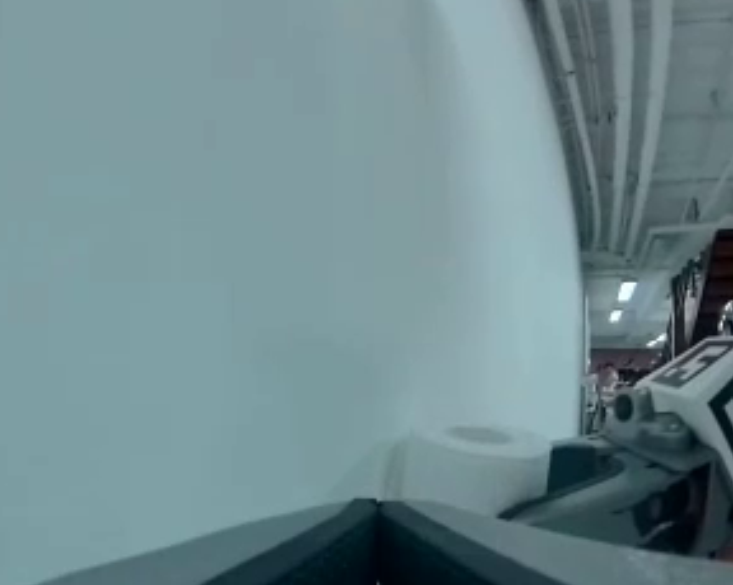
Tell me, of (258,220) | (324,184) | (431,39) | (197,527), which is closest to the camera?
(197,527)

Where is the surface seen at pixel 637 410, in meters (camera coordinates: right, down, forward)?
(0.175, 0.075, 0.210)

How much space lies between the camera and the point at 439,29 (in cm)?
35.7

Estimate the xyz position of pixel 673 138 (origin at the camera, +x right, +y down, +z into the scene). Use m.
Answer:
(2.071, -1.084, 2.117)

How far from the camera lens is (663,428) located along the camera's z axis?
18.1cm

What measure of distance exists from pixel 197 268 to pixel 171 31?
86mm

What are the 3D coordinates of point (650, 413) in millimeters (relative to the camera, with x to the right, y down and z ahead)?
(183, 76, 206)

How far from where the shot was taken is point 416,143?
0.287 metres

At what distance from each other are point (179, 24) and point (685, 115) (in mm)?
2916

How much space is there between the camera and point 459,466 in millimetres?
175

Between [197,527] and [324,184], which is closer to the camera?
[197,527]

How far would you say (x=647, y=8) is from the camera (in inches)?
44.90

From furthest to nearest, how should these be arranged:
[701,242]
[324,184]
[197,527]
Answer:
[701,242] → [324,184] → [197,527]

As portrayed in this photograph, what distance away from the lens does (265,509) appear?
14.3cm

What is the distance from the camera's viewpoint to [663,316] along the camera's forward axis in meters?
4.722

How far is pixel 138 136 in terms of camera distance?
0.108 m

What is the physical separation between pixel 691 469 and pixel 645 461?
0.029m

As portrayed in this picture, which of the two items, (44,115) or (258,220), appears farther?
(258,220)

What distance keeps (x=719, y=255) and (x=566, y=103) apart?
2.851m

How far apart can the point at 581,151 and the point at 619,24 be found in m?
0.845

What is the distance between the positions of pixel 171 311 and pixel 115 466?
5.1 cm

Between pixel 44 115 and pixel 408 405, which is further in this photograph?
pixel 408 405

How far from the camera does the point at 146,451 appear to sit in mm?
105
